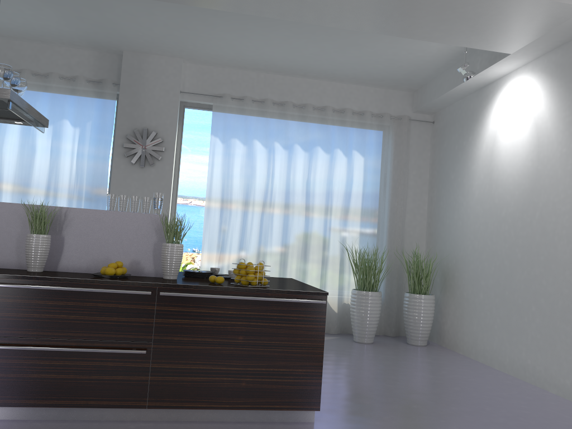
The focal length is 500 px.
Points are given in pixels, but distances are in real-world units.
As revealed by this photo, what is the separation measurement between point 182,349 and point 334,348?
119 inches

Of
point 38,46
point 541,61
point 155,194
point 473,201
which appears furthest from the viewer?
point 38,46

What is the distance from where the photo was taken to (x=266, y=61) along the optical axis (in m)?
6.40

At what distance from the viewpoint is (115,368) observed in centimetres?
299

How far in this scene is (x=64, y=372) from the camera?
294 centimetres

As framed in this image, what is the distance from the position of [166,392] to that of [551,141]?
406cm

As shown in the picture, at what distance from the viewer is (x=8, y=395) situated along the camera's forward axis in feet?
9.45

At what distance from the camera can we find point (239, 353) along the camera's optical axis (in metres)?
3.13

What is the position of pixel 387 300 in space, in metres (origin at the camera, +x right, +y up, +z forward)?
(1.42, -1.21, 6.92)

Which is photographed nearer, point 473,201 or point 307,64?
point 473,201

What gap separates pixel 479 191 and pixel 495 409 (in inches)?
109

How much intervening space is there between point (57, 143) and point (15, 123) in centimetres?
207

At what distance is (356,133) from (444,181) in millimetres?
1370

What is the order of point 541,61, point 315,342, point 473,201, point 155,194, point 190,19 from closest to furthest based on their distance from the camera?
1. point 315,342
2. point 155,194
3. point 541,61
4. point 190,19
5. point 473,201

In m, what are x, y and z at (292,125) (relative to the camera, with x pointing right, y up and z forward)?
(0.10, 1.22, 6.79)

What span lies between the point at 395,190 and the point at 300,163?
141cm

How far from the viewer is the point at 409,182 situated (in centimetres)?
712

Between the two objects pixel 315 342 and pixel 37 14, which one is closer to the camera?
pixel 315 342

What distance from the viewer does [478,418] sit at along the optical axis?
11.7ft

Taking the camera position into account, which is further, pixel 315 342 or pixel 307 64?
pixel 307 64

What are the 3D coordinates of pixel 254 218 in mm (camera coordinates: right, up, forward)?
(-423, -49, 6642)

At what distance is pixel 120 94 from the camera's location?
20.8 feet

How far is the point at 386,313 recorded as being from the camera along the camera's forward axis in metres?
6.91
